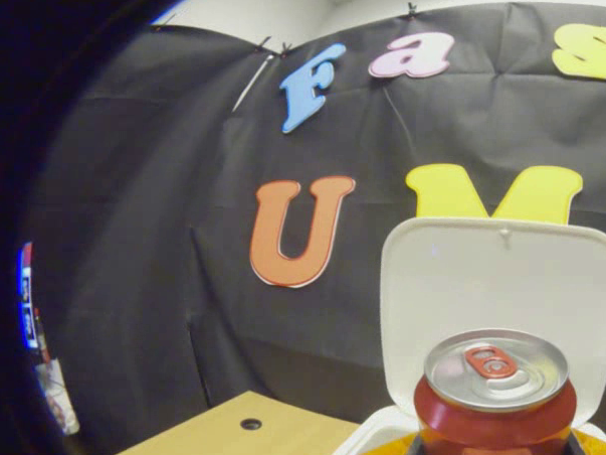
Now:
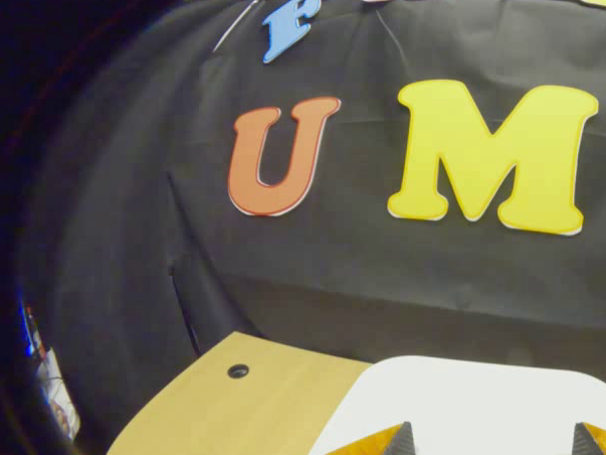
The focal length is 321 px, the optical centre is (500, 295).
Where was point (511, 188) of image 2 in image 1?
hidden
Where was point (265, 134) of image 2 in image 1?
[286, 207]
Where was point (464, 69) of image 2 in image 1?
[463, 152]
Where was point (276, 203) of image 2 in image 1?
[296, 276]
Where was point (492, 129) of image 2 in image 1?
[490, 211]
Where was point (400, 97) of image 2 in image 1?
[408, 180]
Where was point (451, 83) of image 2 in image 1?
[452, 167]
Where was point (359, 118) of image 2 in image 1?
[371, 199]
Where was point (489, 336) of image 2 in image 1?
hidden
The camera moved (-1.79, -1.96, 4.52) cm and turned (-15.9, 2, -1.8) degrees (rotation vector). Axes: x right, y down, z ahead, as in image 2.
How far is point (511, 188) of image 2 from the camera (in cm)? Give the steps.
In image 1: hidden, so can't triangulate
Depth ≈ 51.2 cm
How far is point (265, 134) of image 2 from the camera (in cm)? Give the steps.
In image 1: (286, 207)
Lens distortion: too large to triangulate
Depth ≈ 47.0 cm
